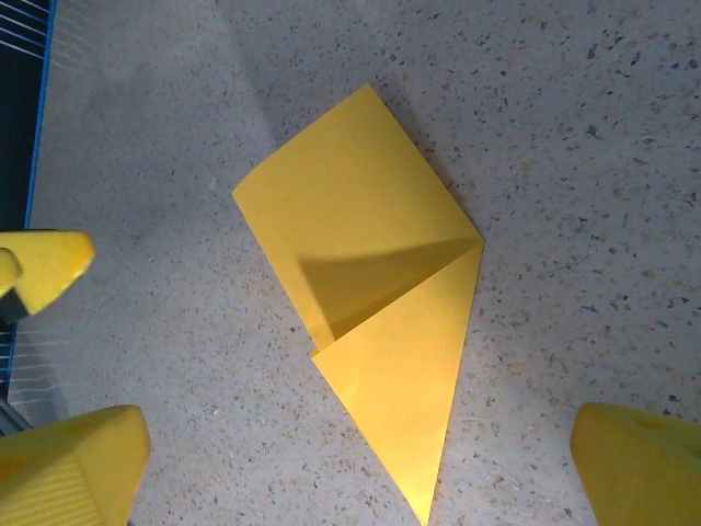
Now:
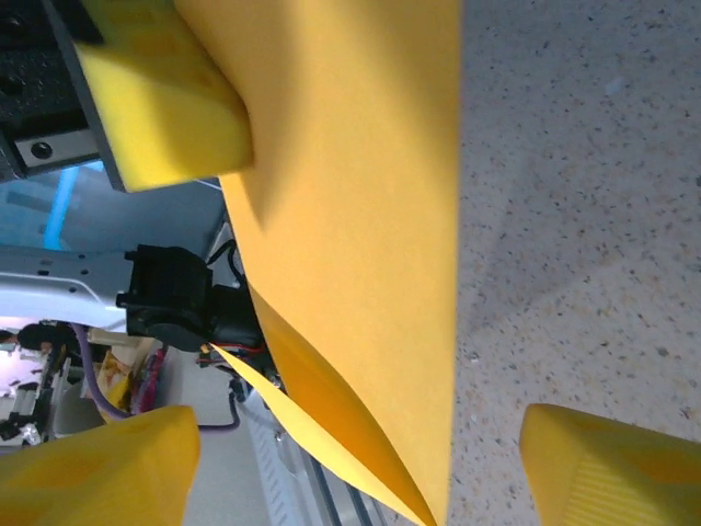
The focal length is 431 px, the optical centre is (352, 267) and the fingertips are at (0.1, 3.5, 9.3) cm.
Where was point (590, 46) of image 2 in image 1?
[194, 165]
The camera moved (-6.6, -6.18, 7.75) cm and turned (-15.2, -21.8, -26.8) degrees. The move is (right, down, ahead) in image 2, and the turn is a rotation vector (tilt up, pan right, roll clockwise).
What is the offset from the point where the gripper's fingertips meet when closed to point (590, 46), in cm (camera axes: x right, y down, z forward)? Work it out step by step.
In image 1: (194, 165)
Lens distortion: small
With the camera's turn undone = (194, 165) rotated by (15.2, 21.8, 26.8) degrees = (446, 15)
Parallax in x = 446 - 590 = -144 px
Pixels from centre = 446 - 352 = 94 px
Depth = (focal length × move right - pixels from centre × move ahead) / parallax = (431 × (-6.6) - 94 × 7.75) / (-144) = (-2844.6 - 728.5) / (-144) = -3573.1 / (-144) = 24.8 cm
Right of the camera ≈ 14.0 cm
Down from the camera ≈ -12.9 cm
From the fingertips = (right, down, depth) - fingertips = (14.0, -12.9, 24.8) - (0.1, 3.5, 9.3) = (13.9, -16.4, 15.5) cm
Between the fingers? no
